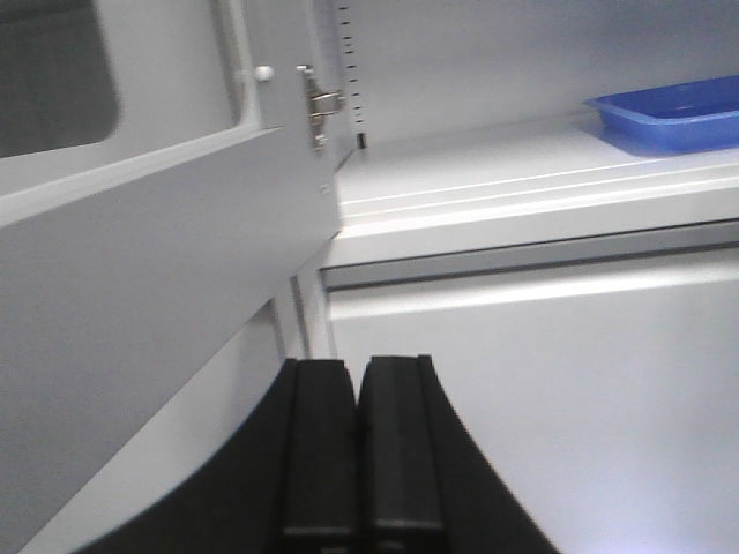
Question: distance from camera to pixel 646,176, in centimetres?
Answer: 46.5 centimetres.

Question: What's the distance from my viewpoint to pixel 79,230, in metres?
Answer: 0.174 metres.

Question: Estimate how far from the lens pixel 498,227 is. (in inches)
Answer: 17.5 inches.

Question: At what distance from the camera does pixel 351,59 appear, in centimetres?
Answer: 84.3 centimetres.

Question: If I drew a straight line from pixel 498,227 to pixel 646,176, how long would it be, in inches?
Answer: 5.2 inches.

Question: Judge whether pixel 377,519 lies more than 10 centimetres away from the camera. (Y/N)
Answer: N.

